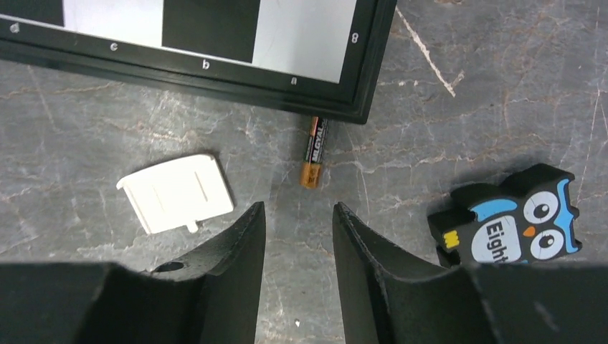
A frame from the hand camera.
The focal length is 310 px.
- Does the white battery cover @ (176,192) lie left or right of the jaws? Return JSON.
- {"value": "left"}
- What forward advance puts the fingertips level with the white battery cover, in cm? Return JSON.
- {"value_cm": 1}
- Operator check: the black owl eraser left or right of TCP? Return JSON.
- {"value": "right"}
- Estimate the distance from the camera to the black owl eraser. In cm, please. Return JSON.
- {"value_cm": 15}
